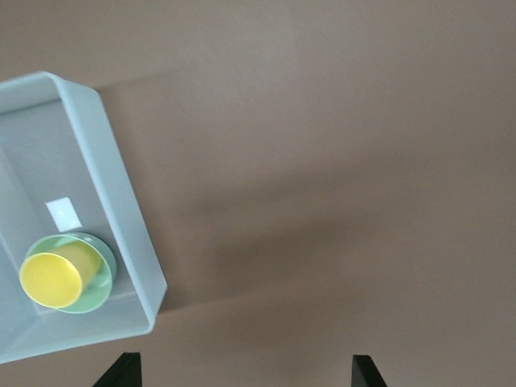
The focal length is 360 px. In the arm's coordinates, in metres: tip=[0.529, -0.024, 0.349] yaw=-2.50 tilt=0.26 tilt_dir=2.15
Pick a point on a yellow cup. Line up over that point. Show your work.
Yellow cup: at (53, 276)
Where the gripper would land: (266, 183)
Error right in the image ≈ -0.271 m
Error up in the image ≈ -0.094 m
Image right, in the arm's axes = (cos(yaw), sin(yaw)) = (cos(-2.50), sin(-2.50)) = (-0.801, -0.598)
Image up, in the arm's axes = (-sin(yaw), cos(yaw)) = (0.598, -0.801)
Move = error right * image right + error up * image up = -0.271 * (-0.801, -0.598) + (-0.094) * (0.598, -0.801) = (0.161, 0.237) m
Goal = tip + move = (0.529, -0.024) + (0.161, 0.237) = (0.690, 0.213) m
Distance to move = sqrt(0.161^2 + 0.237^2) = 0.287 m
Lined up before moving (within 0.02 m)? 0.287 >= 0.02, so no
